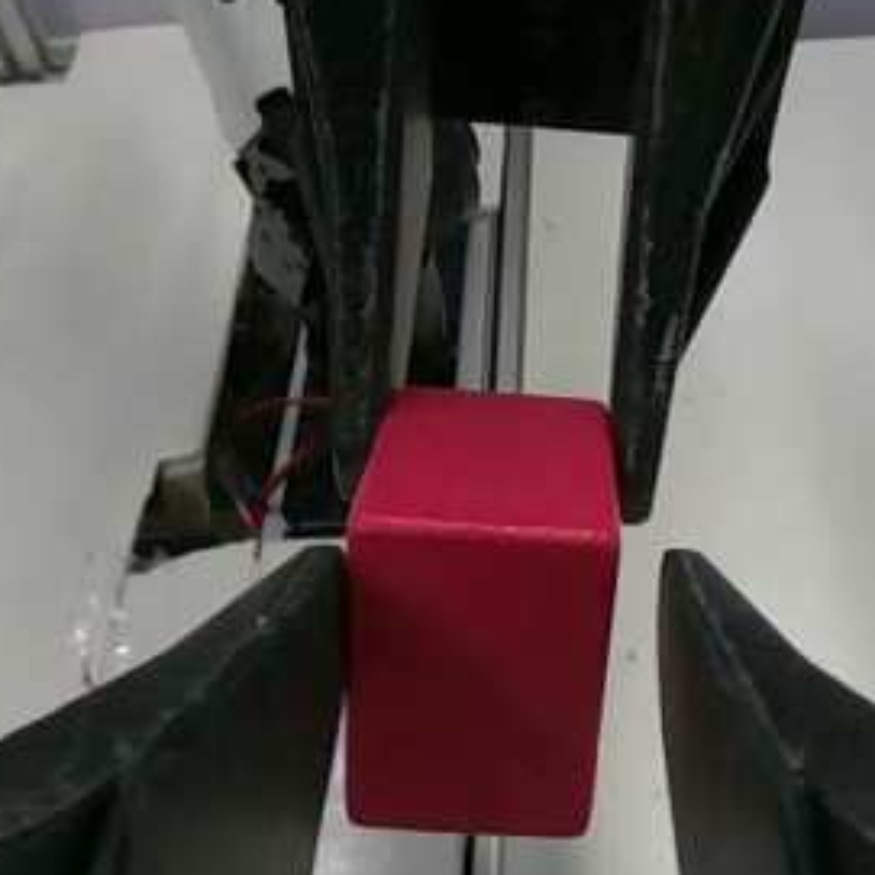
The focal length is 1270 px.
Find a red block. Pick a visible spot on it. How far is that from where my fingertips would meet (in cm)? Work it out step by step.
Where the fingertips would meet: at (498, 576), depth ≈ 14.9 cm
Red block: at (489, 511), depth ≈ 14.2 cm
Forward = object depth − fingertip depth = 14.2 − 14.9 = -0.7 cm
Right of the fingertips ≈ -0.1 cm
Down from the fingertips ≈ -0.8 cm
Distance = √(forward² + right² + down²) = √((-0.7)² + (-0.1)² + (-0.8)²) = 1.1 cm
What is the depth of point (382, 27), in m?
0.161
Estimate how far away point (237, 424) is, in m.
0.570
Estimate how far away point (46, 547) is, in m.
0.536
